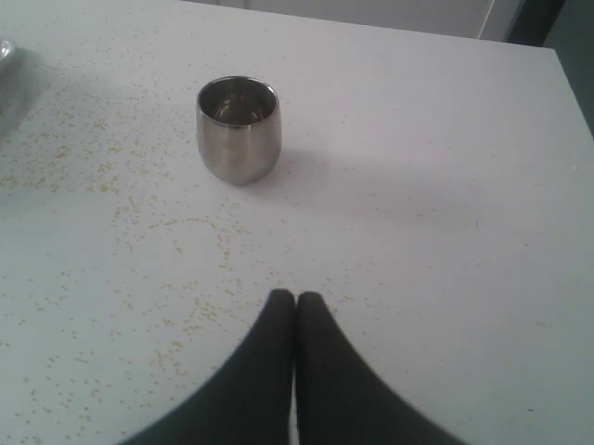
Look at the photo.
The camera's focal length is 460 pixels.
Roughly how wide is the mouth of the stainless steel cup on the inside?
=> 6.3 cm
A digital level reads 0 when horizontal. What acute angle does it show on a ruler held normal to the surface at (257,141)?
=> 0 degrees
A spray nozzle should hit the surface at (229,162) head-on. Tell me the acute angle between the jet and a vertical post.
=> 88 degrees
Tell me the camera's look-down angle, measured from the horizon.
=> 52 degrees
